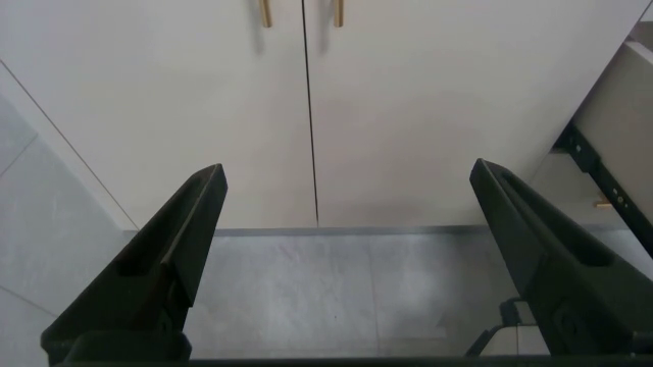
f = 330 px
- Find the real distance, not the image one, between the cabinet doors near (409, 102) and the point at (368, 349). Answer in cm.
- Around 47.1 centimeters
- hey which is further back, the point at (208, 326) or the cabinet doors near (409, 102)
- The point at (208, 326)
- I need to know which of the point at (180, 175) and the point at (107, 15) is farther from the camera.
- The point at (180, 175)
- Measure the straight-line distance from the point at (416, 79) to the point at (180, 175). Answer in cm.
- Around 41.2 centimeters
- Which one is farther, camera-wise: the point at (416, 79) or the point at (350, 150)?
- The point at (350, 150)
- How far apart are the point at (208, 326) and the point at (350, 150) in real space, point to point in cm?
- Around 46.3 centimeters
